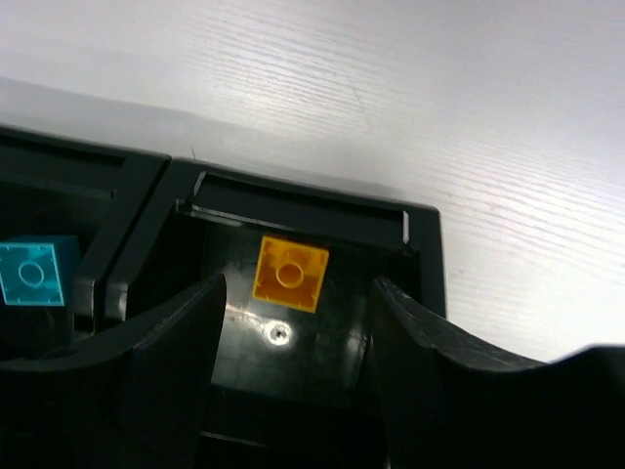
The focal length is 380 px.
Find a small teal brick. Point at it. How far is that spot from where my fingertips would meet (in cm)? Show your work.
Where the fingertips would meet: pixel (294, 284), depth ≈ 14.9 cm
Small teal brick: pixel (37, 264), depth ≈ 18.6 cm
Ahead = object depth - fingertip depth = 18.6 - 14.9 = 3.7 cm
Right of the fingertips ≈ -12.8 cm
Down from the fingertips ≈ -0.5 cm
Straight-line distance = sqrt(ahead^2 + right^2 + down^2) = sqrt(3.7^2 + (-12.8)^2 + (-0.5)^2) = 13.3 cm
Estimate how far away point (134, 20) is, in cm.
17.7
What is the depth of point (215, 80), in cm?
18.2
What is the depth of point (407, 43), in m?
0.174
